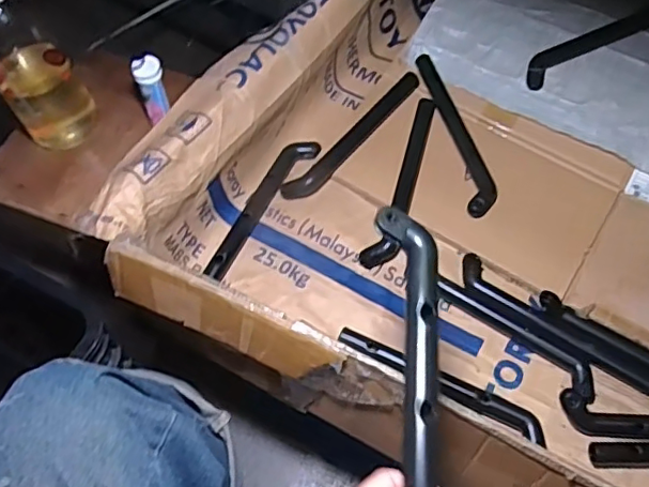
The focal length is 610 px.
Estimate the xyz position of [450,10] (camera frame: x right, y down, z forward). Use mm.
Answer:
(174, -320, 833)

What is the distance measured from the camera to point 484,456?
1.752 feet

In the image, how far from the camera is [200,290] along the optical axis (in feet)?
1.870

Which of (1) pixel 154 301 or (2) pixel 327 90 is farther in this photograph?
(2) pixel 327 90

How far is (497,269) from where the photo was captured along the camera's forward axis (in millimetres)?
716

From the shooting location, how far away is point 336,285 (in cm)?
71.3

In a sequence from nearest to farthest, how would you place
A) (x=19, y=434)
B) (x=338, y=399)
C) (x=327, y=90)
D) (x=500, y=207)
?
(x=19, y=434) → (x=338, y=399) → (x=500, y=207) → (x=327, y=90)

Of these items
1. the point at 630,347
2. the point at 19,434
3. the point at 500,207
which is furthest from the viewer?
the point at 500,207

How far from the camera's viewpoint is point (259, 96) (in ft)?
2.262

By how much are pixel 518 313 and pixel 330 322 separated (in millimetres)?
217

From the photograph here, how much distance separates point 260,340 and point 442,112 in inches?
16.08

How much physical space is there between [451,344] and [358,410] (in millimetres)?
152

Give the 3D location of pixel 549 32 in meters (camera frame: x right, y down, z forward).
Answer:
(0.301, -0.282, 0.804)

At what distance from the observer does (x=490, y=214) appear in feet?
2.448

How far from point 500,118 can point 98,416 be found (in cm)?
60.6

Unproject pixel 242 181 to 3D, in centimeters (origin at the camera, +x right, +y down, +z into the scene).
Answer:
(-10.1, -7.6, 75.6)

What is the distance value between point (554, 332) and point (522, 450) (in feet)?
0.667

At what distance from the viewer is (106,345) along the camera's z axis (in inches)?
25.93

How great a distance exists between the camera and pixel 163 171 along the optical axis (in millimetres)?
636

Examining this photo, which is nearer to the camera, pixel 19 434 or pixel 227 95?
pixel 19 434

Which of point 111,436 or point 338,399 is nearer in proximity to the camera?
point 111,436

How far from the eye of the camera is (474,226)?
0.737 meters

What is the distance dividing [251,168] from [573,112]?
41.9cm
